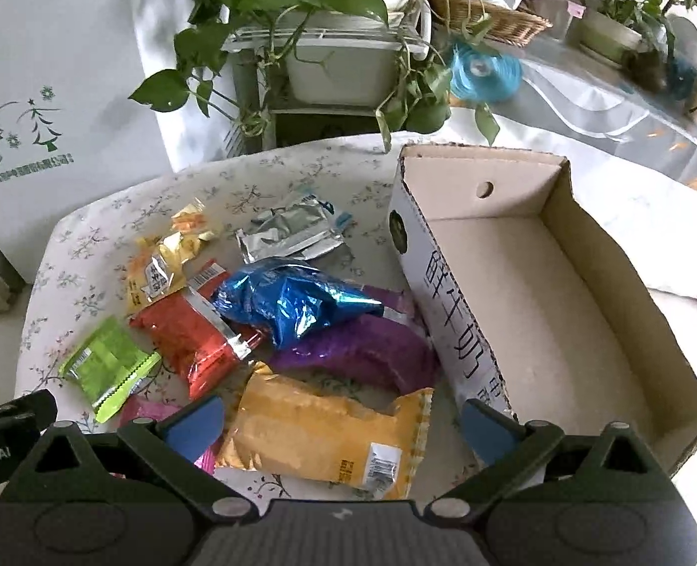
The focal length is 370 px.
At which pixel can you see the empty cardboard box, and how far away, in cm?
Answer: column 542, row 292, 30.2 centimeters
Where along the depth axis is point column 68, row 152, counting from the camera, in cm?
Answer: 36.6
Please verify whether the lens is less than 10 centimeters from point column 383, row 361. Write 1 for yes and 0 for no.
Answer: 0
